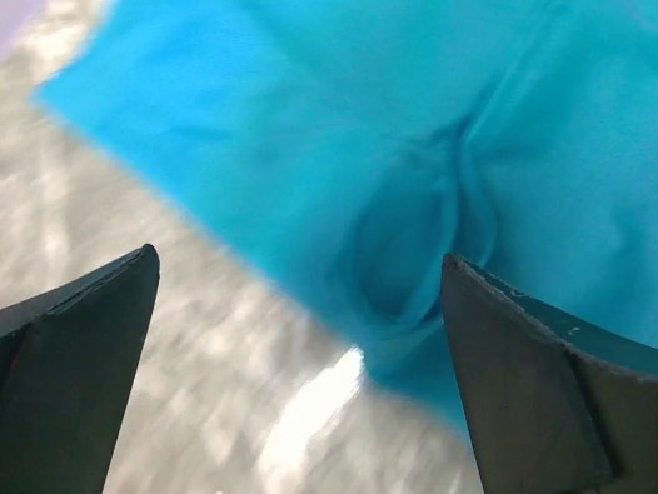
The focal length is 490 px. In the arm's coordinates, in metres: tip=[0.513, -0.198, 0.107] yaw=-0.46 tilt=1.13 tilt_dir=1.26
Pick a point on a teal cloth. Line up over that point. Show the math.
Teal cloth: at (419, 90)
Spot straight below the gripper: (351, 281)
Error right in the picture ≈ 0.033 m
Error up in the picture ≈ 0.081 m
Picture right, in the arm's axes = (cos(yaw), sin(yaw)) = (cos(-0.46), sin(-0.46)) = (0.896, -0.444)
Picture up, in the arm's axes = (-sin(yaw), cos(yaw)) = (0.444, 0.896)
Move = error right * picture right + error up * picture up = 0.033 * (0.896, -0.444) + 0.081 * (0.444, 0.896) = (0.066, 0.058) m
Goal = tip + move = (0.513, -0.198) + (0.066, 0.058) = (0.579, -0.140) m
Distance to move = sqrt(0.066^2 + 0.058^2) = 0.088 m
Lined up already (within 0.02 m)? 0.088 >= 0.02, so no
